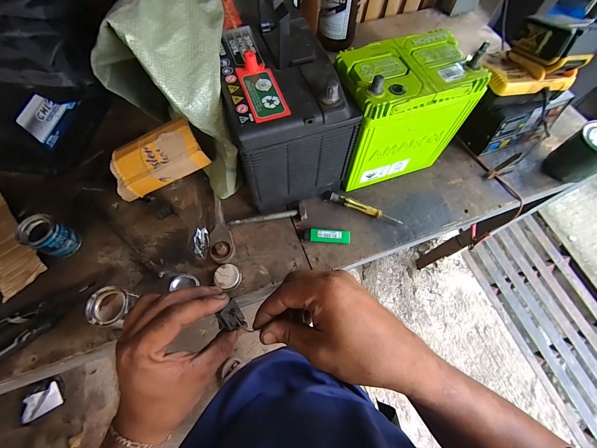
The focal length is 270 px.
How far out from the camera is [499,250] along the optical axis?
137.3cm

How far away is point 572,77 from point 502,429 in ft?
1.873

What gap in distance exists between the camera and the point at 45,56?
0.409m

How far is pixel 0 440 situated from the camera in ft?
3.720

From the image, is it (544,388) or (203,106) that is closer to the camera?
(203,106)

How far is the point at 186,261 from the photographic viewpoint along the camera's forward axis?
0.468 metres

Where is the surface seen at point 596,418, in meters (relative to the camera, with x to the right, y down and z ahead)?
(1.250, 0.817, 1.145)

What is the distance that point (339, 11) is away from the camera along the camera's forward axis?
0.625 m

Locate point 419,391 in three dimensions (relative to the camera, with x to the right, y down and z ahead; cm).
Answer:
(9.2, 12.7, 20.6)

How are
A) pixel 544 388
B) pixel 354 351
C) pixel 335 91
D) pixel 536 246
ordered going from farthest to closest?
1. pixel 536 246
2. pixel 544 388
3. pixel 335 91
4. pixel 354 351

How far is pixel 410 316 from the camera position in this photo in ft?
4.273

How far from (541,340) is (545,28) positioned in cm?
135.0

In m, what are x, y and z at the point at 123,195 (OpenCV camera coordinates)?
(-0.298, -0.049, 0.465)

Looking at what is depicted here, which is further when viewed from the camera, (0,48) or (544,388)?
(544,388)

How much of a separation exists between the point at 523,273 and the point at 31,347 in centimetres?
174.7

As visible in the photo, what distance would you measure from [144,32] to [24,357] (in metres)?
0.483

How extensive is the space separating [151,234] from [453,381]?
483 mm

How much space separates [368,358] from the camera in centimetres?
20.2

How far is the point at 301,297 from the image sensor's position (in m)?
0.222

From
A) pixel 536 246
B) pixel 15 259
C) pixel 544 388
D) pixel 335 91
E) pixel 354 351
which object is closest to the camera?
pixel 354 351

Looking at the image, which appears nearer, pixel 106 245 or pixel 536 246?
pixel 106 245

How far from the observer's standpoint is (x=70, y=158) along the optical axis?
1.788 feet

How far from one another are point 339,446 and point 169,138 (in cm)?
46.8
